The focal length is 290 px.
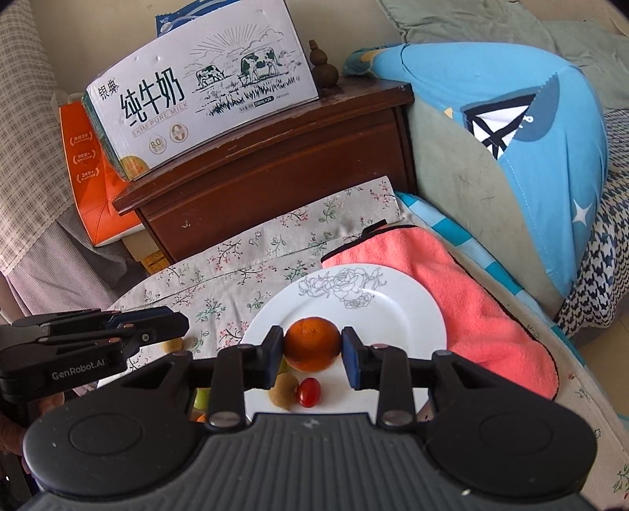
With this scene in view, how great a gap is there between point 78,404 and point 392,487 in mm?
71

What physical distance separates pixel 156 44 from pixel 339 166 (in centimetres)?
35.6

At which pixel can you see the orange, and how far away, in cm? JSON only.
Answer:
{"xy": [313, 348], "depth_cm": 12.8}

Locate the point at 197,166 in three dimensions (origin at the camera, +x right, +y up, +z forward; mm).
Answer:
(-159, 137, 373)

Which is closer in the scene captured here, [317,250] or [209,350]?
[209,350]

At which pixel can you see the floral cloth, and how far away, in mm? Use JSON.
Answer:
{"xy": [236, 256], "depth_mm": 430}

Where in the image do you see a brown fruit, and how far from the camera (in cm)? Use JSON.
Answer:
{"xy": [284, 391], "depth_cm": 22.7}

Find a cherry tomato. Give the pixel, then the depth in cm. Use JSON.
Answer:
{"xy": [309, 392], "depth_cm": 22.5}

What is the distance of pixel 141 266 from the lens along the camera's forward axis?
24.68 inches

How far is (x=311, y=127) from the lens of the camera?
371 mm

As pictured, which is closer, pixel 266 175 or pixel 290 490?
pixel 290 490

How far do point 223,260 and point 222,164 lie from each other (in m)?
0.144

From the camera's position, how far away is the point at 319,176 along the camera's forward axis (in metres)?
0.433

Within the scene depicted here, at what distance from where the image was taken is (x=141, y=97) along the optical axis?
346 millimetres

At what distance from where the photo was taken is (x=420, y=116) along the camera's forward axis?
0.361m

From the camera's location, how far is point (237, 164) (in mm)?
398

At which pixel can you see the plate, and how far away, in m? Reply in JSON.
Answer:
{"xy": [393, 315], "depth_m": 0.268}

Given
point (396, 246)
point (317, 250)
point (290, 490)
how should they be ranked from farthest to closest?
point (317, 250) > point (396, 246) > point (290, 490)

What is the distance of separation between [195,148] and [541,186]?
1.495 feet

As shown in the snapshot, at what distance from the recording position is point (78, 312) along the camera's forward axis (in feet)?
0.610

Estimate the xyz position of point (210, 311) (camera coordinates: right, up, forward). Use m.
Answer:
(-0.134, -0.063, 0.375)

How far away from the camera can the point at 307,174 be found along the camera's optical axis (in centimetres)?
42.7
